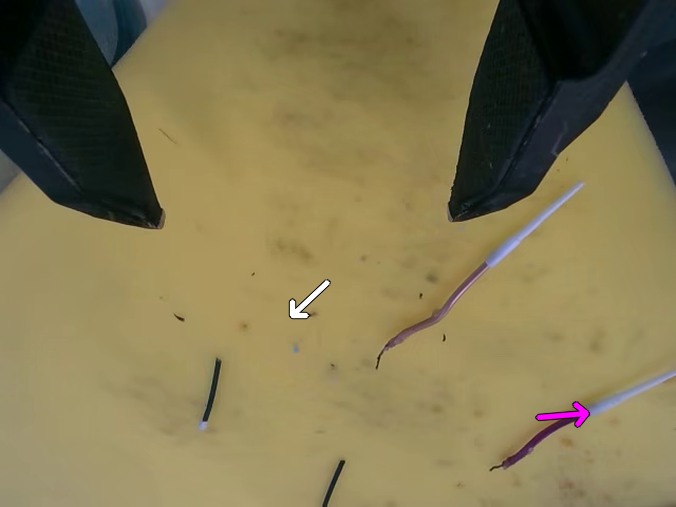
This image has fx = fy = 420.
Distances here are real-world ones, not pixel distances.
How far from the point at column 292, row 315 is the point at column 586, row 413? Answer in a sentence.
They're about 140 mm apart.

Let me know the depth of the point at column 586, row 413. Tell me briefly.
Roughly 184 mm from the viewpoint.

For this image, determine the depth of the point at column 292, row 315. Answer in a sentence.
I'd estimate 190 mm.

